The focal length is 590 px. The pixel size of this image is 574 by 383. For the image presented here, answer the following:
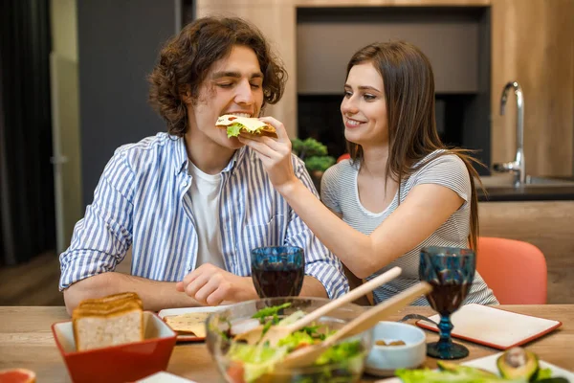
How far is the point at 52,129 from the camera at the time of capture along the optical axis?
668cm

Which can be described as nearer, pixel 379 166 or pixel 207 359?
pixel 207 359

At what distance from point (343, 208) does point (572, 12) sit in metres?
3.28

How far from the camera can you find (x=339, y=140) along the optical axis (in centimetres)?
459

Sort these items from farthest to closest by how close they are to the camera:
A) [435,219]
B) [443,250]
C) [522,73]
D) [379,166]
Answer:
1. [522,73]
2. [379,166]
3. [435,219]
4. [443,250]

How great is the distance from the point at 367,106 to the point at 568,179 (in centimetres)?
252

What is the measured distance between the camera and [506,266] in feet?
5.84

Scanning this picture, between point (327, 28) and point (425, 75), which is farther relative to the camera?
point (327, 28)

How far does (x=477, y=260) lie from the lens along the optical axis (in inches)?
72.2

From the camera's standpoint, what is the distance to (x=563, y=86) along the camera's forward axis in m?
4.31

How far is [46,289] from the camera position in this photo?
15.9 ft

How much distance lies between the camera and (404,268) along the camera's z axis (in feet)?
5.64

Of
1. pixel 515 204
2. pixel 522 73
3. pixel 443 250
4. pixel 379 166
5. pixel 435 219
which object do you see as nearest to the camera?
pixel 443 250

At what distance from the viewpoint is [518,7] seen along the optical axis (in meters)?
4.20

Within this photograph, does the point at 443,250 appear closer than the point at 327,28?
Yes

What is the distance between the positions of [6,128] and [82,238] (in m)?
4.64

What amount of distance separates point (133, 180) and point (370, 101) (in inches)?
29.2

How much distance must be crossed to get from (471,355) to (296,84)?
11.2 ft

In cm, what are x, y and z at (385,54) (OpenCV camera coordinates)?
(30, -42, 180)

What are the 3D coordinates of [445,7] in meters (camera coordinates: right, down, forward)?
(1.13, -1.32, 4.25)

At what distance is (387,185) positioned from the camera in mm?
1830

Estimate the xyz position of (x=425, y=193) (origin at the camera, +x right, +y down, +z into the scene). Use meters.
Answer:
(0.37, 0.01, 1.58)

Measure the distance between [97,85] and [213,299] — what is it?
345cm
